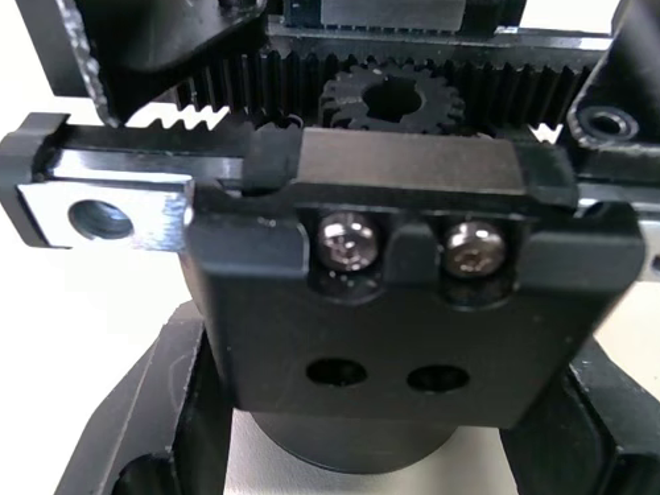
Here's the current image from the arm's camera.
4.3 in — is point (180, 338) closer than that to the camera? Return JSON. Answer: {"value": true}
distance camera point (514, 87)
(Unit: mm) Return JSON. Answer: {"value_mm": 65}
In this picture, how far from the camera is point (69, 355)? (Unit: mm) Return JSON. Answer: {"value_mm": 105}
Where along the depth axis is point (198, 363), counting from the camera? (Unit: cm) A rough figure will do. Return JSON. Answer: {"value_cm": 7}
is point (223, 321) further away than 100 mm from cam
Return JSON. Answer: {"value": false}
